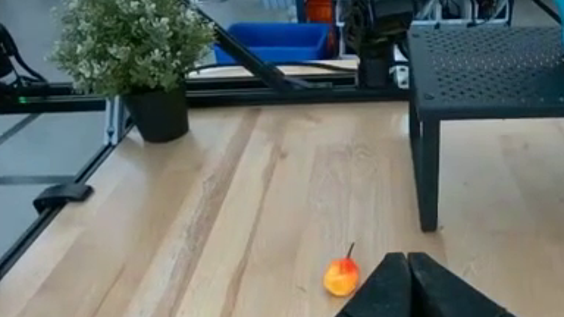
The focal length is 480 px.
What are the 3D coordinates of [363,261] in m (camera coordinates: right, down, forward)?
(0.076, 0.096, 0.428)

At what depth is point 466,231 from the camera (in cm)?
44.3

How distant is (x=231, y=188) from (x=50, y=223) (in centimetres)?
19.5

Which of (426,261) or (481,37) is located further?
(481,37)

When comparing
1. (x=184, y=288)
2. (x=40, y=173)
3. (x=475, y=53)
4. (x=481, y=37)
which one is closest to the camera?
(x=184, y=288)

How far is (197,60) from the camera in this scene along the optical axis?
0.633 m

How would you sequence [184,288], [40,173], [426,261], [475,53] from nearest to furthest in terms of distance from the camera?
[426,261] < [184,288] < [475,53] < [40,173]

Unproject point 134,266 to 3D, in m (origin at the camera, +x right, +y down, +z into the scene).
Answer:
(-0.137, 0.104, 0.470)

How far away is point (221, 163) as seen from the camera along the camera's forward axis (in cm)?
61.8

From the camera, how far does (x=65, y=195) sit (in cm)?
58.3

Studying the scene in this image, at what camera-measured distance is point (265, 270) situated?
1.439 ft

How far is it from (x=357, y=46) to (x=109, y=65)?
1.082ft

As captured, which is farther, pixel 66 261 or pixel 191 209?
pixel 191 209

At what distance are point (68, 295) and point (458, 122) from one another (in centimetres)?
50.2

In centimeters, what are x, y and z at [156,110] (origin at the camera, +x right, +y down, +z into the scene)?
(-15.8, -6.1, 65.1)

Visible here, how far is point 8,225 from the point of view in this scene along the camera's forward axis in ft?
6.831

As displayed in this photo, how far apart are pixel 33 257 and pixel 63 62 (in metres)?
0.229

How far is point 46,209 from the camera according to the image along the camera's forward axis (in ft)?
1.908

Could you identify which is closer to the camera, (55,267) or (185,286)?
(185,286)

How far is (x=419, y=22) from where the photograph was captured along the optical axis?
2177mm

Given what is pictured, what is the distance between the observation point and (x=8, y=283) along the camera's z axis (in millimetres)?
473

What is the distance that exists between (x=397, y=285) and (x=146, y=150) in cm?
62.5

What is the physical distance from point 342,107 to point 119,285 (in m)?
0.407
